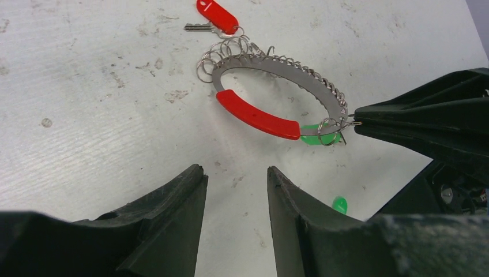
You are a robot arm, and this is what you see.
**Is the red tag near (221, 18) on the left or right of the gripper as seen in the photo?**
From what I can see, left.

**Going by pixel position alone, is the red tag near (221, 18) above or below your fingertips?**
In the image, the red tag near (221, 18) is above the fingertips.

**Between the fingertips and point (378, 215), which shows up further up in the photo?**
In the photo, the fingertips appear further up.

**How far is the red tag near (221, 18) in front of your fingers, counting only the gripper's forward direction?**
About 18.0 centimetres along the axis.

